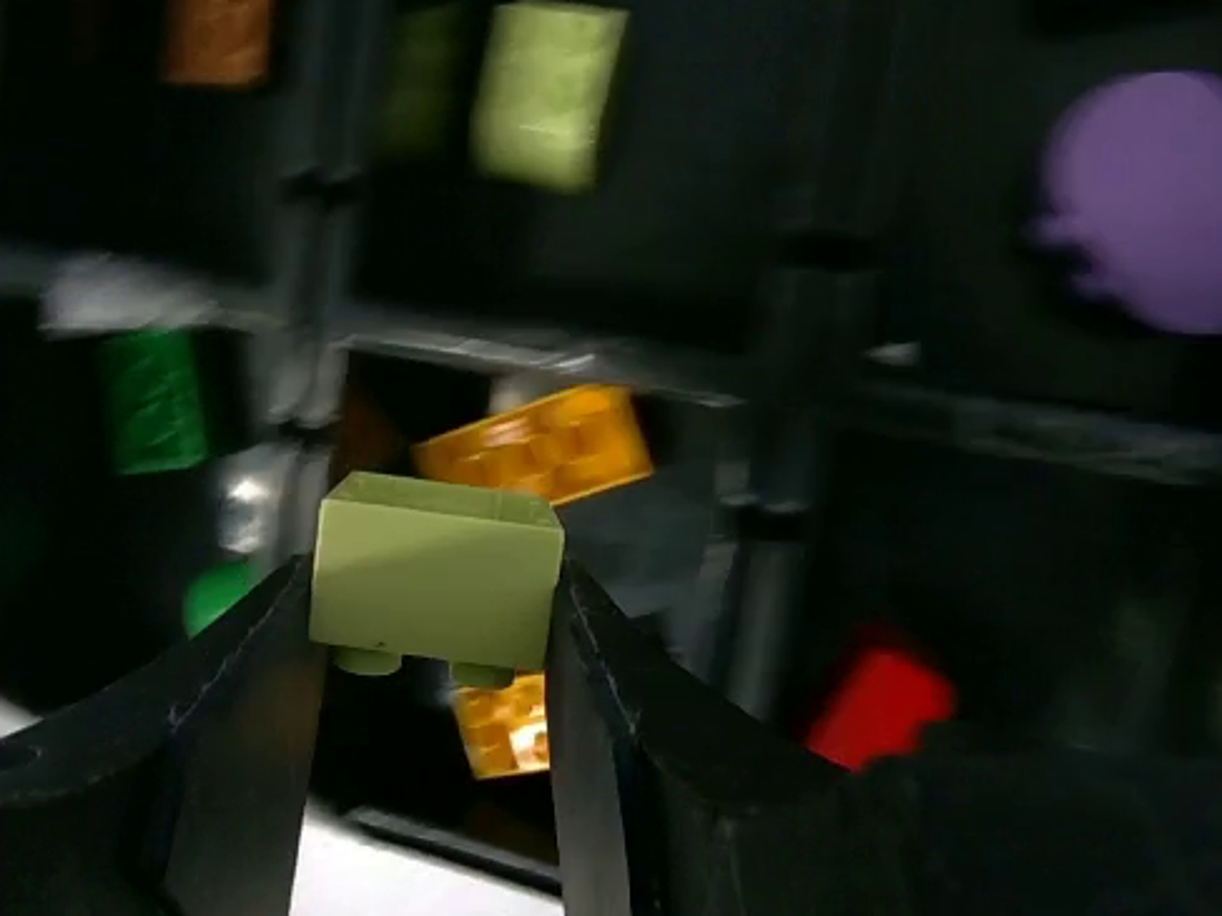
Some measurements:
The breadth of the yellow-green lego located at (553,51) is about 36 mm.
